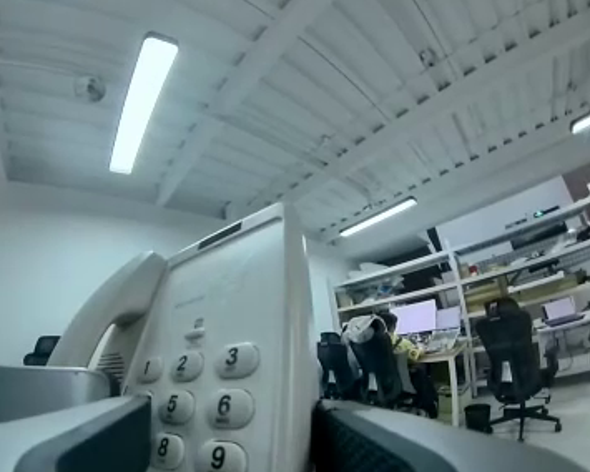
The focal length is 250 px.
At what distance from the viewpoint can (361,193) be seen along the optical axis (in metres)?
3.605

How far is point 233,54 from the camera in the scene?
1535mm

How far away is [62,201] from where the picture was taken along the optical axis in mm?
1822

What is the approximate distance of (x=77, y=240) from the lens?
71.33 inches

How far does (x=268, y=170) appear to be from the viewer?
2.851 meters

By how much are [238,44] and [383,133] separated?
1.607 metres

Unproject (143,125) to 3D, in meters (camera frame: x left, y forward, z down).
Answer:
(0.925, 1.376, -0.751)

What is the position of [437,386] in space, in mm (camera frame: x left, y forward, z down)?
(-1739, 2510, 1635)

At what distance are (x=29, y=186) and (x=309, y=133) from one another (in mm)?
2860

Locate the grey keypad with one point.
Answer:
(198, 426)

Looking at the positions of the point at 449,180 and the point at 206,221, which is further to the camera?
the point at 449,180

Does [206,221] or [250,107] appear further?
[206,221]

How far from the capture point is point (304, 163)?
287.8 centimetres

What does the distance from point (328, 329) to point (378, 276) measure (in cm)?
115.7

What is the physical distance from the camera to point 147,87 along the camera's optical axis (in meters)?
1.156

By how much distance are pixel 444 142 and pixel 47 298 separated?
4420 mm

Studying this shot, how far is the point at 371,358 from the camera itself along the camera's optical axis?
215.0 cm

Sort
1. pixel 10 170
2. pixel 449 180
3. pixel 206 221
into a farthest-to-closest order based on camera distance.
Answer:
pixel 449 180 > pixel 206 221 > pixel 10 170
